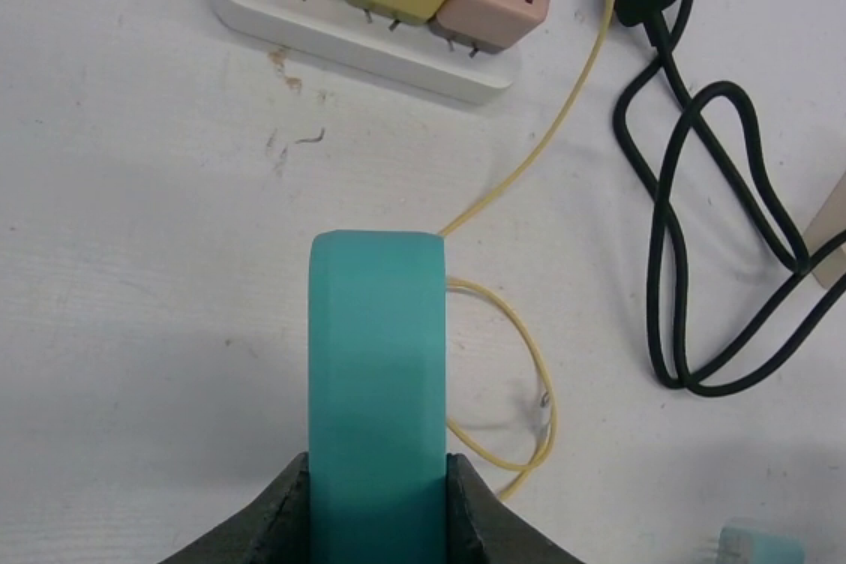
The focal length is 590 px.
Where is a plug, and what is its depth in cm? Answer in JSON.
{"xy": [486, 24], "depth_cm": 25.9}
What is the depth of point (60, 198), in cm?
25.2
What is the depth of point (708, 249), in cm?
37.6
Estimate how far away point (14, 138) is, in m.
0.25
